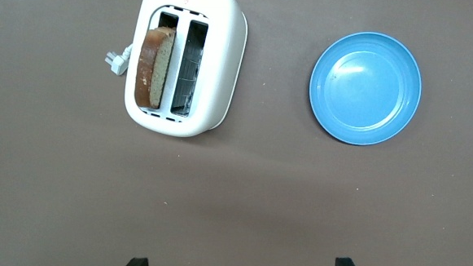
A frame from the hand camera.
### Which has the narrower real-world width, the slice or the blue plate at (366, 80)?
the slice

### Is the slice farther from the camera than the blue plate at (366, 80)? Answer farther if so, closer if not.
closer

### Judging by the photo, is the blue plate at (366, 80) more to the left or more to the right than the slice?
right

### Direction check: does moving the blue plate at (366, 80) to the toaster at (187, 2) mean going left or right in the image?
left

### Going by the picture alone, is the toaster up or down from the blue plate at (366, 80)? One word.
up

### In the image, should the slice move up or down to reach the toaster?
up

